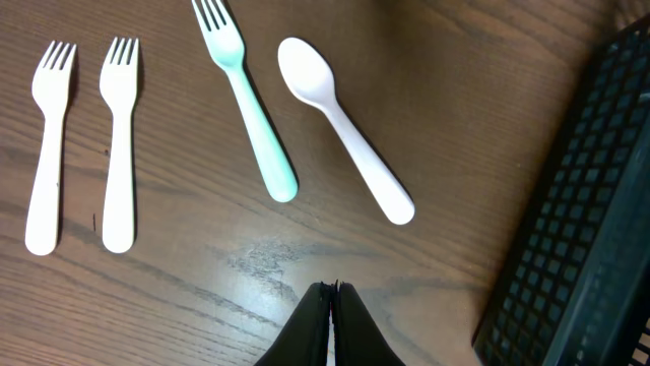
Query: the depth at pixel (312,194) in cm? Answer in JSON.
Result: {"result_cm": 25.2}
Query: Between pixel (279,195) and pixel (448,336), what's the distance in cm? Answer in JSON.
Result: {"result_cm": 17.2}
Query: please estimate depth for pixel (279,195)
Use cm. Answer in JSON.
Result: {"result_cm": 24.8}
Query: Depth of pixel (383,232) from the viewer in cm? Answer in JSON.
Result: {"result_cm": 25.4}
Query: From where this photo was taken, how far away is pixel (578,344) in cm? Answer in JSON.
Result: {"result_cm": 25.6}
